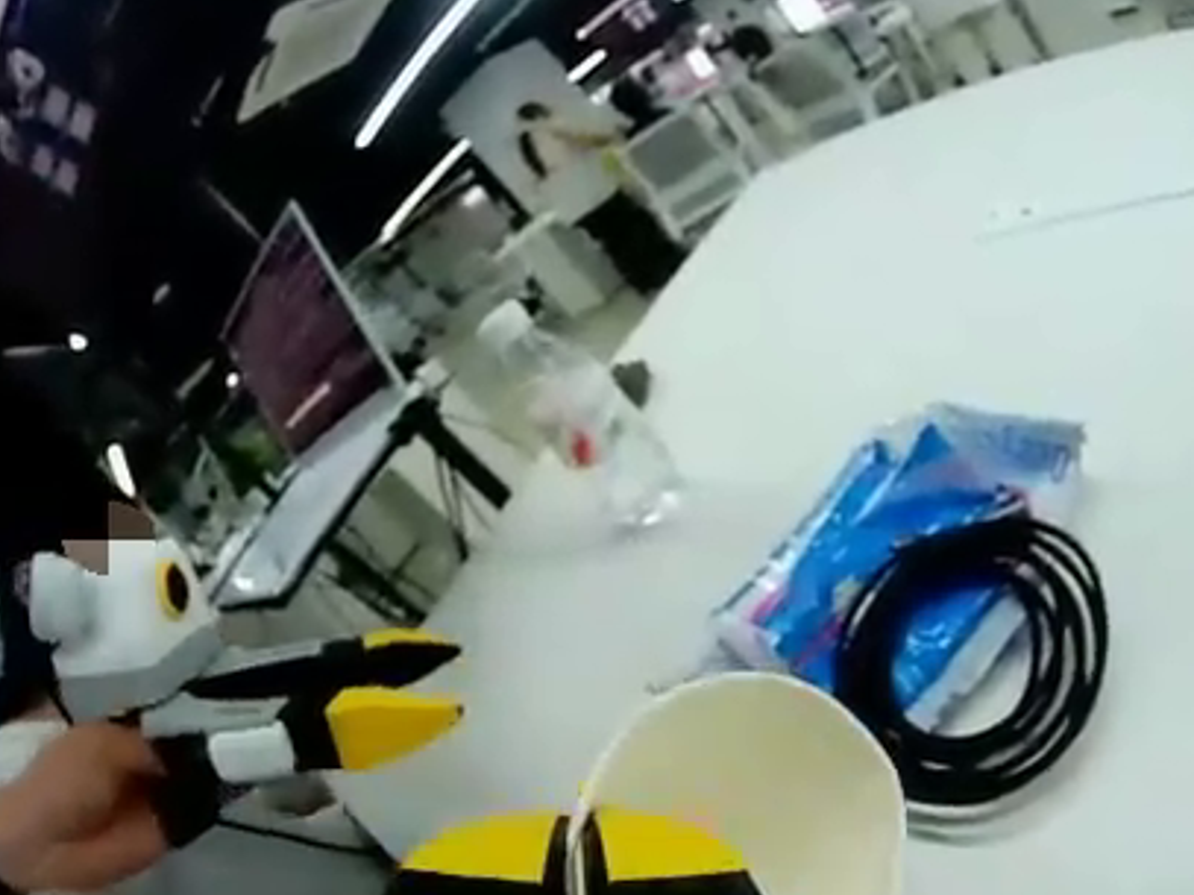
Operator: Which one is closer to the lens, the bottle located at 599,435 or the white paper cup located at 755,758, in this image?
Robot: The white paper cup
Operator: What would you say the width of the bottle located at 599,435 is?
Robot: About 5.7 cm
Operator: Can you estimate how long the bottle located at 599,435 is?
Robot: About 18.3 cm
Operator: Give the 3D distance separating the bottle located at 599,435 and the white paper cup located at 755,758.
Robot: About 29.8 cm
